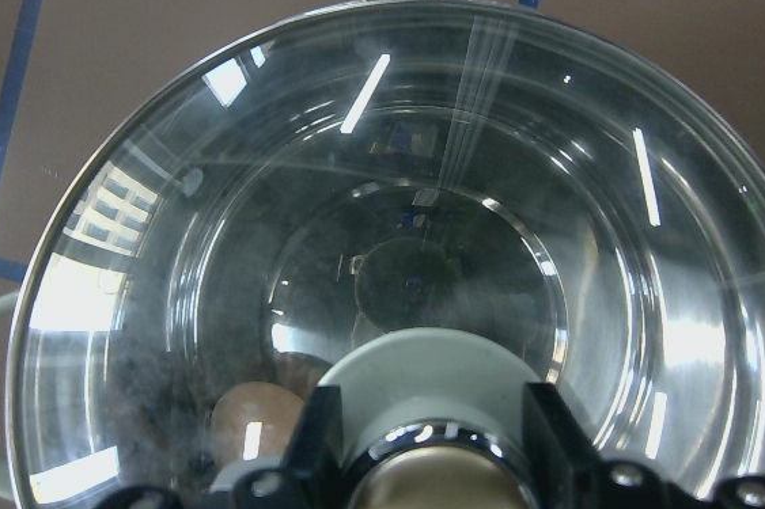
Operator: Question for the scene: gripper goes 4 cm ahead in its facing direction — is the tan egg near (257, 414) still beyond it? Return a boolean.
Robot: true
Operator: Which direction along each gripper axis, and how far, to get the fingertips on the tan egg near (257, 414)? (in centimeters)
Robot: Go 6.2 cm to the left, 4.0 cm down and 8.6 cm forward.
